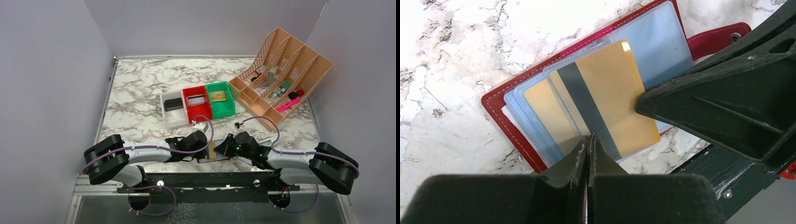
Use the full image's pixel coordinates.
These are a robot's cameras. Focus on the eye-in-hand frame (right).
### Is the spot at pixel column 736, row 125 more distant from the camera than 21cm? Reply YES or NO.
NO

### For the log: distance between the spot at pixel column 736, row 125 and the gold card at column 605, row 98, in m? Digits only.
0.083

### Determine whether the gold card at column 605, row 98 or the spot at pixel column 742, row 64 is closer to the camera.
spot at pixel column 742, row 64

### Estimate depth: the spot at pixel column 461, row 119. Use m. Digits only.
0.124

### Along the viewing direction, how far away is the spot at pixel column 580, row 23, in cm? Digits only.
13.9

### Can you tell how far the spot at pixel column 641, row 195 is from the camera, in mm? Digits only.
32

